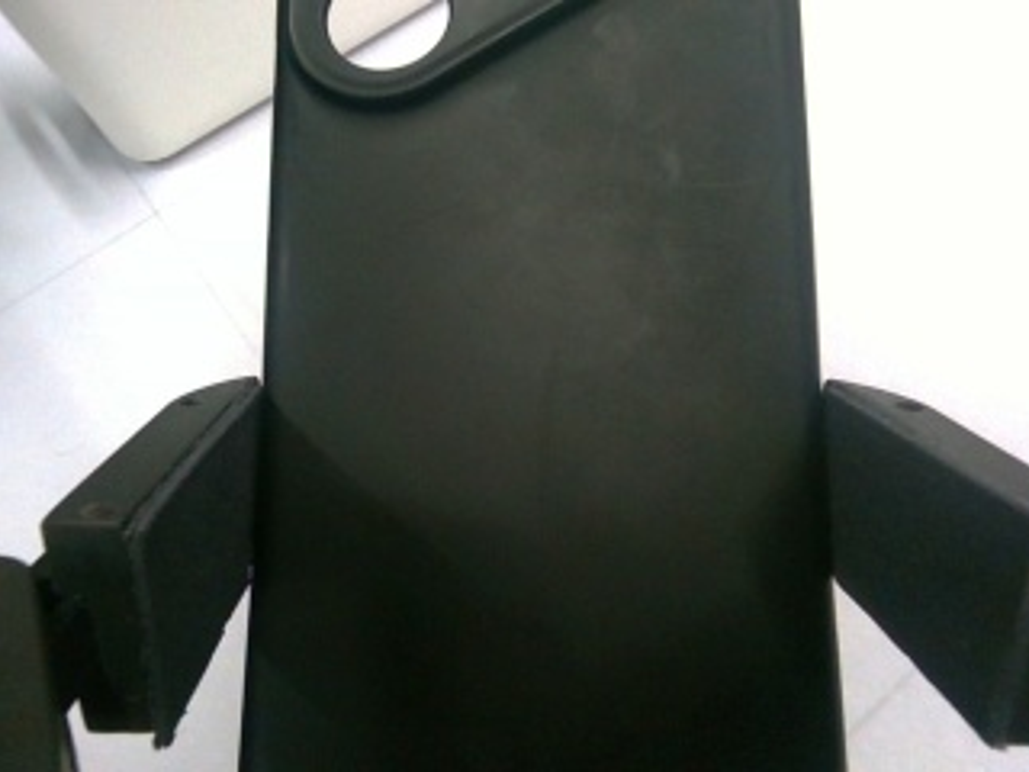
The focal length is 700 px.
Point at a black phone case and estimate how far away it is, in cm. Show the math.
Location: (541, 603)
Edges: (268, 386), (818, 386)
Span in pixels = 818 - 268 = 550 px
True span: about 6.7 cm
Depth = focal length * true span / span in pixels = 700 * 6.7 / 550 = 8.5 cm
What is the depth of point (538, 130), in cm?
8.3
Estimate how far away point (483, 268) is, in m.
0.081
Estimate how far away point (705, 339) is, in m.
0.083
